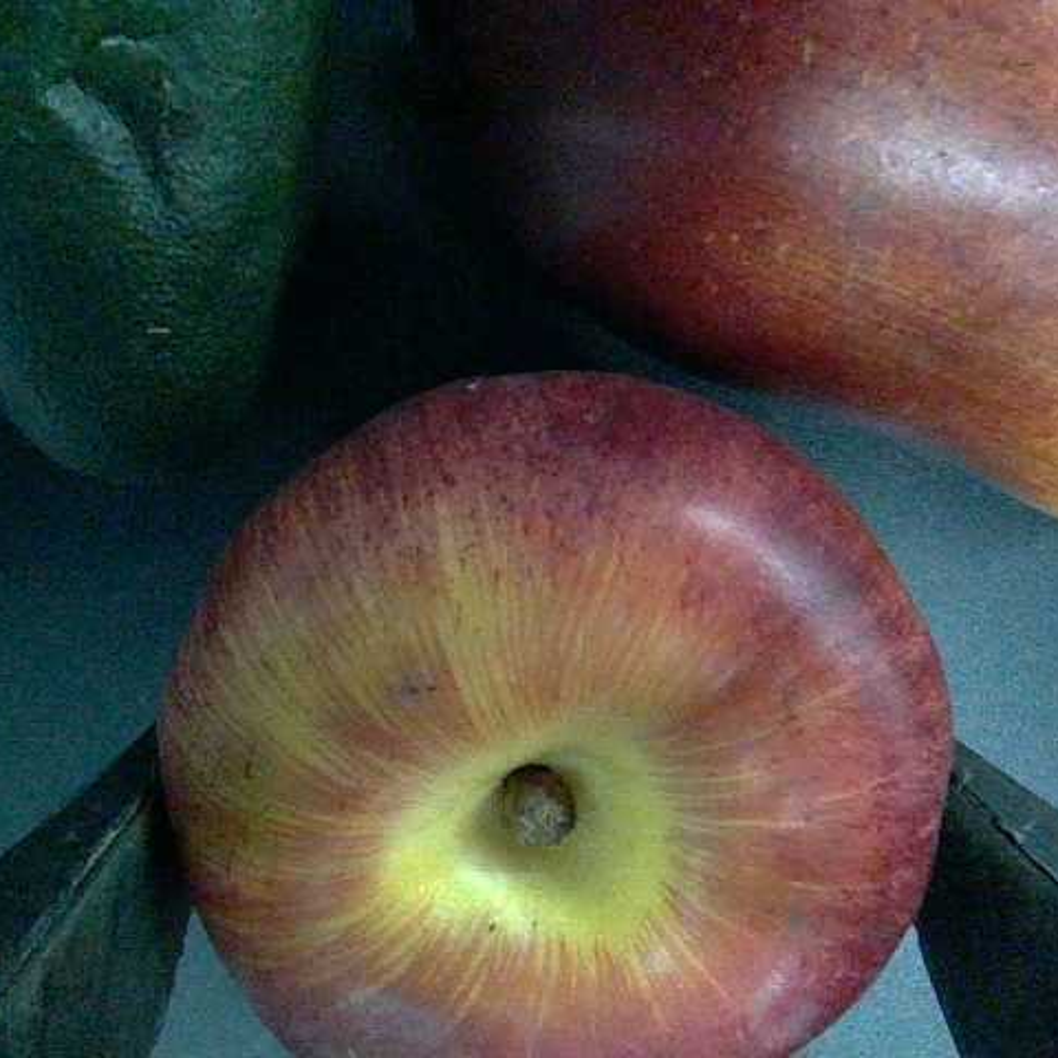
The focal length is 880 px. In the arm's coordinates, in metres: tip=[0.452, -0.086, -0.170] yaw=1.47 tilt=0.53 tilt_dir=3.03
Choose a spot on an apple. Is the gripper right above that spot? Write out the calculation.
Apple: pixel (556, 715)
Going straight down, the gripper lands at: (541, 736)
Offset right in the picture: about -0.002 m
Offset up in the picture: about 0.009 m
Picture right, in the arm's axes = (cos(yaw), sin(yaw)) = (cos(1.47), sin(1.47)) = (0.101, 0.995)
Picture up, in the arm's axes = (-sin(yaw), cos(yaw)) = (-0.995, 0.101)
Move = offset right * picture right + offset up * picture up = -0.002 * (0.101, 0.995) + 0.009 * (-0.995, 0.101) = (-0.009, -0.001) m
New position = tip + move = (0.452, -0.086) + (-0.009, -0.001) = (0.443, -0.087) m
Length of the move = sqrt((-0.009)^2 + (-0.001)^2) = 0.009 m
Lined up (within 0.02 m)? 0.009 < 0.02, so yes
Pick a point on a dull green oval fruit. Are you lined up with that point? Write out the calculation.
Dull green oval fruit: pixel (78, 170)
Going straight down, the gripper lands at: (541, 736)
Offset right in the picture: about -0.046 m
Offset up in the picture: about 0.057 m
Picture right, in the arm's axes = (cos(yaw), sin(yaw)) = (cos(1.47), sin(1.47)) = (0.101, 0.995)
Picture up, in the arm's axes = (-sin(yaw), cos(yaw)) = (-0.995, 0.101)
Move = offset right * picture right + offset up * picture up = -0.046 * (0.101, 0.995) + 0.057 * (-0.995, 0.101) = (-0.061, -0.040) m
New position = tip + move = (0.452, -0.086) + (-0.061, -0.040) = (0.391, -0.126) m
Length of the move = sqrt((-0.061)^2 + (-0.040)^2) = 0.073 m
Lined up (within 0.02 m)? 0.073 >= 0.02, so no
